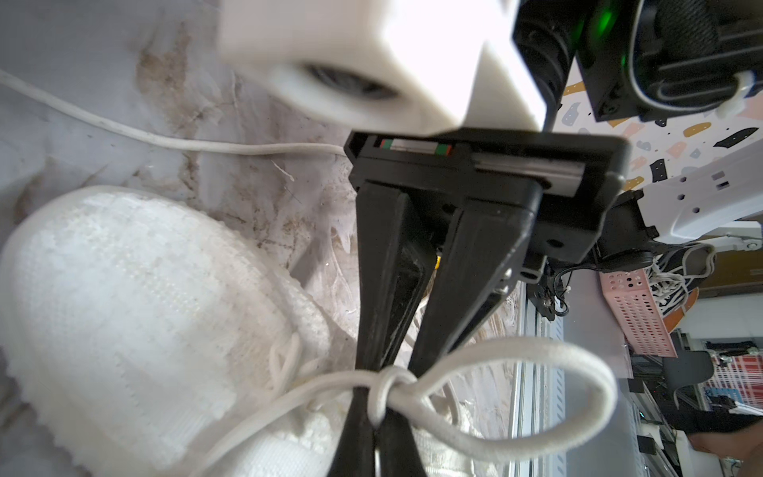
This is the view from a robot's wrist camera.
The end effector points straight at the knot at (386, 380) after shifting zero centimetres right and two centimetres up.
